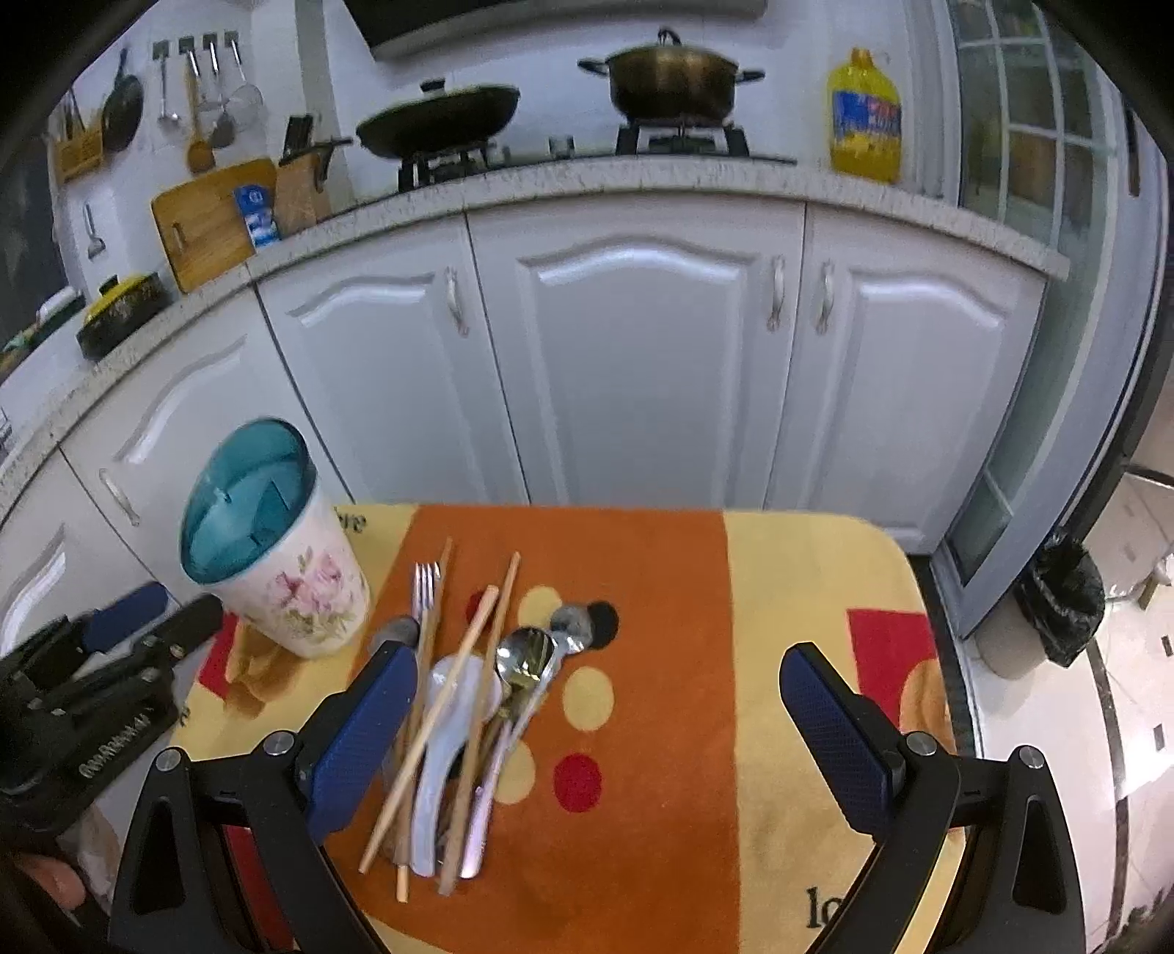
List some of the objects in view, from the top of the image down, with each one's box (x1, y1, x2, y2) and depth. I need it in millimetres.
1. black gas stove: [398, 121, 751, 192]; 579 mm
2. wooden knife block: [274, 154, 331, 238]; 717 mm
3. white floral cup: [181, 419, 370, 658]; 242 mm
4. wooden chopstick: [393, 537, 453, 903]; 291 mm
5. wooden chopstick: [439, 552, 520, 896]; 186 mm
6. metal fork: [412, 561, 440, 630]; 319 mm
7. wooden chopstick: [359, 585, 499, 874]; 209 mm
8. metal spoon: [461, 627, 555, 878]; 267 mm
9. white spoon: [410, 655, 503, 877]; 234 mm

